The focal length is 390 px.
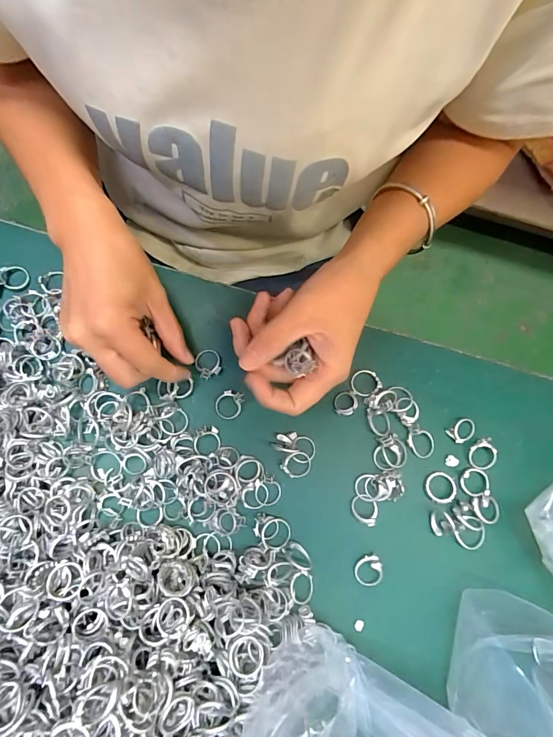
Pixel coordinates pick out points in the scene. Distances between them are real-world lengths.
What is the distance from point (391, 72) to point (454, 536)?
29.6 centimetres

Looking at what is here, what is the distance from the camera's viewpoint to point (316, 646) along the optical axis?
0.852 ft

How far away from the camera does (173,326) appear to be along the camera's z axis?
27.8cm

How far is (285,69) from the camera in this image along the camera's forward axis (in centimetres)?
19.1

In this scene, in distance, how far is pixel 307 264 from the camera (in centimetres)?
42.5

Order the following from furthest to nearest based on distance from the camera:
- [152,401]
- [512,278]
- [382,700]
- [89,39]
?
1. [512,278]
2. [152,401]
3. [382,700]
4. [89,39]

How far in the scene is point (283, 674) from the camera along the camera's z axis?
26.1 centimetres

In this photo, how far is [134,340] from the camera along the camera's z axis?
244 mm

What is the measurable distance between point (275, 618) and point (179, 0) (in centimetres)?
35.2

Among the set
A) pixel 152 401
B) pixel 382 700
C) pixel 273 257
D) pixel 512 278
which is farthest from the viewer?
pixel 512 278

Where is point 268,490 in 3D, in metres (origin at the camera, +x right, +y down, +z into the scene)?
(-0.006, 0.092, 0.295)

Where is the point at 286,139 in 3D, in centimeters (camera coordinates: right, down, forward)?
(0.6, -12.6, 21.6)

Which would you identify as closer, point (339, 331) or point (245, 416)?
point (339, 331)

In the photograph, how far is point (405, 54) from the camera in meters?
0.185

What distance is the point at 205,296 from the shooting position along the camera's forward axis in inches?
12.99

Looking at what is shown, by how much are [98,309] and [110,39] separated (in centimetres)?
13.6

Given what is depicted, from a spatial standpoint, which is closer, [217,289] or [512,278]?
[217,289]

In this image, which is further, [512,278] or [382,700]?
[512,278]

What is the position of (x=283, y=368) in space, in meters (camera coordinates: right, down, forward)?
(0.005, 0.000, 0.261)

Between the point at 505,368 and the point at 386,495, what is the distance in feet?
0.463

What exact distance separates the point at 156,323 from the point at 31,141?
0.538 feet

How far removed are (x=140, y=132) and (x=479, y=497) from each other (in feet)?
1.105

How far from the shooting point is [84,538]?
0.274m
